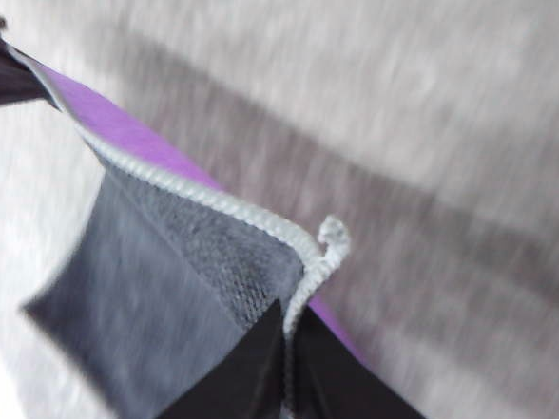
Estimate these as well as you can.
- In this image, is point (155,330) over 0.09 m away from the camera? Yes or no?
= yes
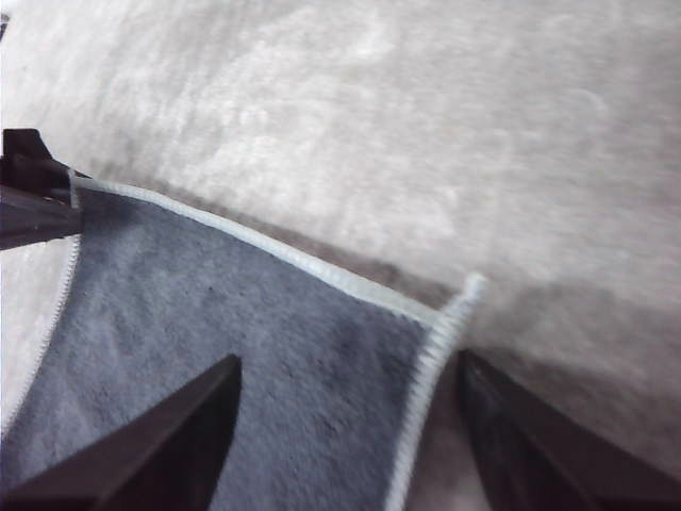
- In this image, is point (248,426) over 0.3 m away from the camera? Yes or no?
= no
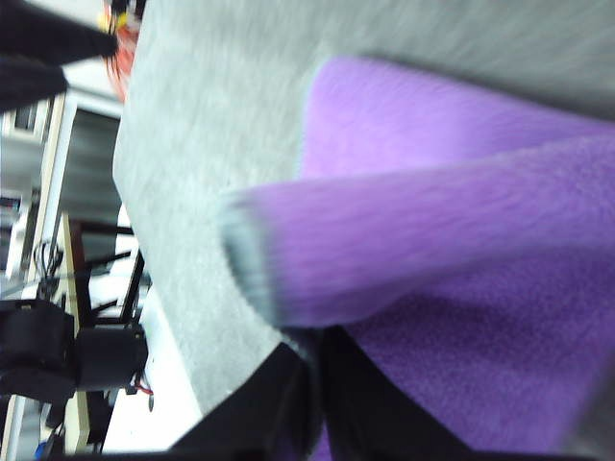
- In this image, is point (171,256) over 0.3 m away from the camera? Yes or no?
= yes
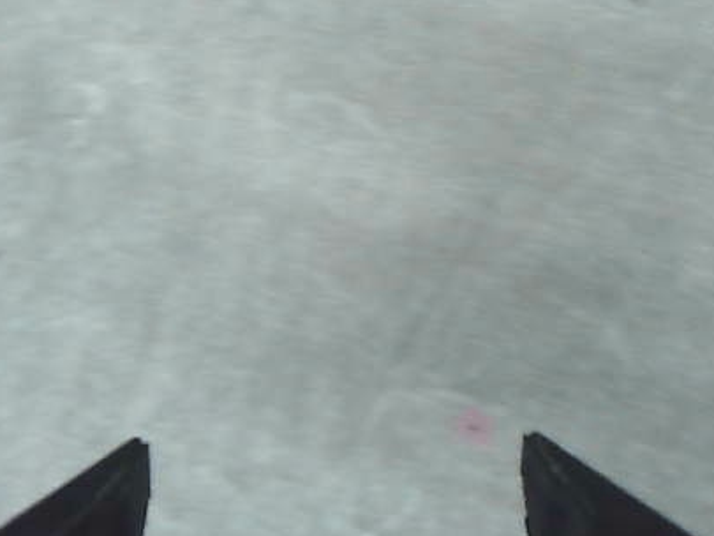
- In this image, is point (711,150) over 0.52 m away from the camera? Yes or no?
= no
